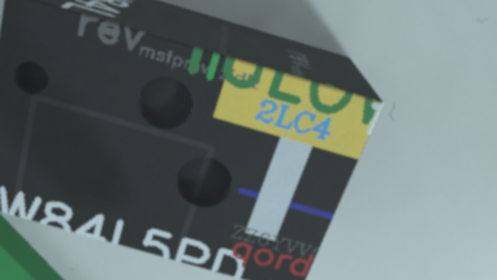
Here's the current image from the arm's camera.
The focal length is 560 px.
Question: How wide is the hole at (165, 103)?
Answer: 0.6 inches.

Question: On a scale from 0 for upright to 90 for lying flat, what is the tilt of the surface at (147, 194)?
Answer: 90°.

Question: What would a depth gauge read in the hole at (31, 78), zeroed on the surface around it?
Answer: 0.2 inches.

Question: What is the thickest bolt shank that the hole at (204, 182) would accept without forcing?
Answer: 0.6 inches.

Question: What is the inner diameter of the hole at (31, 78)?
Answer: 0.4 inches.

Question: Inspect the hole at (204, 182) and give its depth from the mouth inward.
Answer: 0.2 inches.

